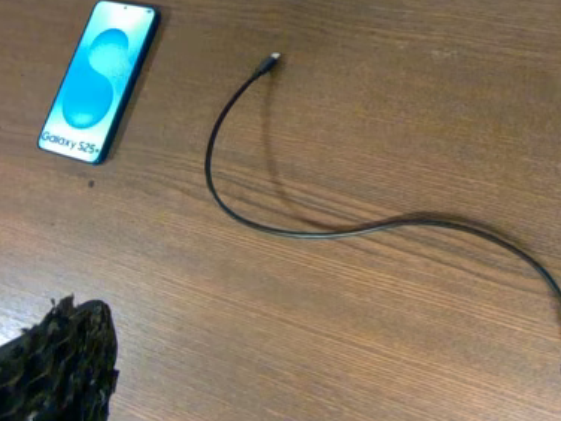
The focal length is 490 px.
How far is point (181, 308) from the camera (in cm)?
38.9
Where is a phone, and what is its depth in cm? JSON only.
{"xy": [94, 91], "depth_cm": 45.2}
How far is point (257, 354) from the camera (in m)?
0.368
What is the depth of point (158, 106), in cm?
44.4
